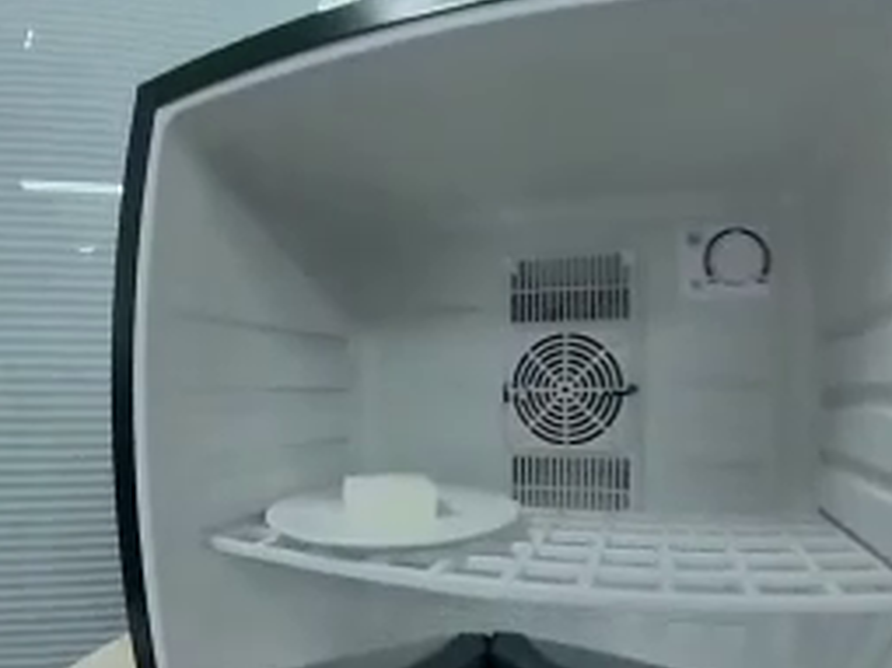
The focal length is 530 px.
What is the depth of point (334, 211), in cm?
35.8
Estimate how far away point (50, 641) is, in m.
0.742
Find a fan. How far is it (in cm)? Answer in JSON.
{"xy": [571, 396], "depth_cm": 37.6}
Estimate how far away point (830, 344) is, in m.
0.298
